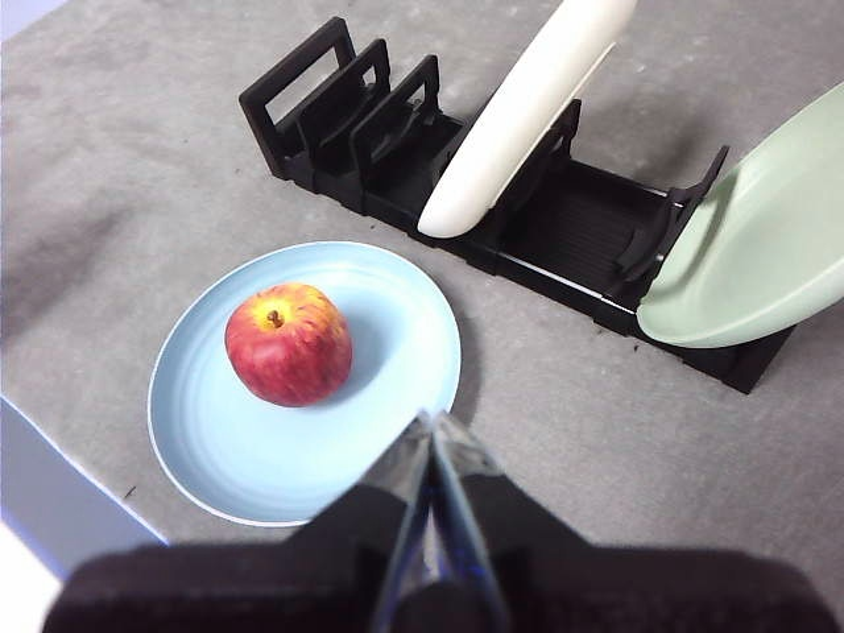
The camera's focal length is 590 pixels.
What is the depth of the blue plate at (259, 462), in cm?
36.5
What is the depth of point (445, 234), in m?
0.356
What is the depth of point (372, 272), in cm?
42.7
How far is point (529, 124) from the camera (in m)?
0.289
